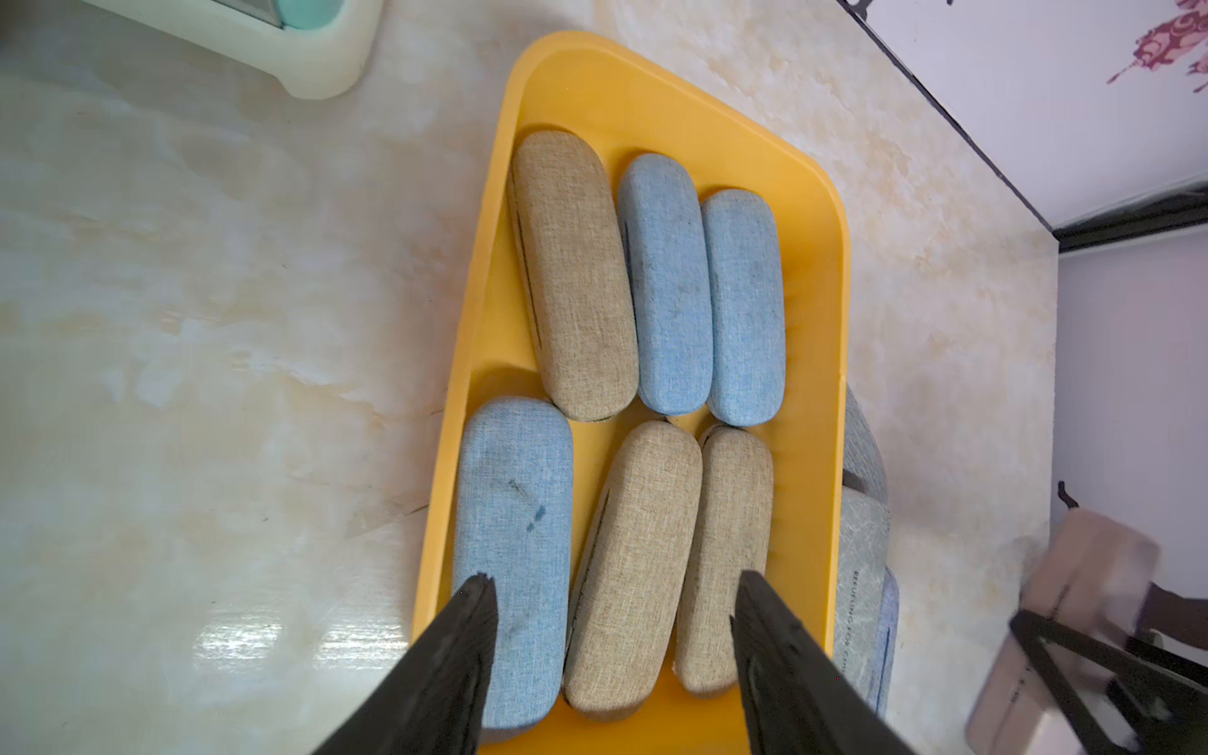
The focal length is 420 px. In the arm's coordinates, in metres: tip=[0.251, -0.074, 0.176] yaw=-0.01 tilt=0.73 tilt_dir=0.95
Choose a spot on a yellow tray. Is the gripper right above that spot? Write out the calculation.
Yellow tray: pixel (840, 294)
Where the gripper would land: (488, 502)
Offset right in the image ~ 0.223 m
Offset up in the image ~ 0.115 m
Image right, in the arm's axes = (cos(yaw), sin(yaw)) = (cos(-0.01), sin(-0.01)) = (1.000, -0.010)
Image up, in the arm's axes = (-sin(yaw), cos(yaw)) = (0.010, 1.000)
Move = offset right * image right + offset up * image up = 0.223 * (1.000, -0.010) + 0.115 * (0.010, 1.000) = (0.224, 0.113) m
Goal = tip + move = (0.251, -0.074) + (0.224, 0.113) = (0.475, 0.039) m
Distance to move = sqrt(0.224**2 + 0.113**2) = 0.251 m
Lined up (within 0.02 m)? 0.251 >= 0.02, so no
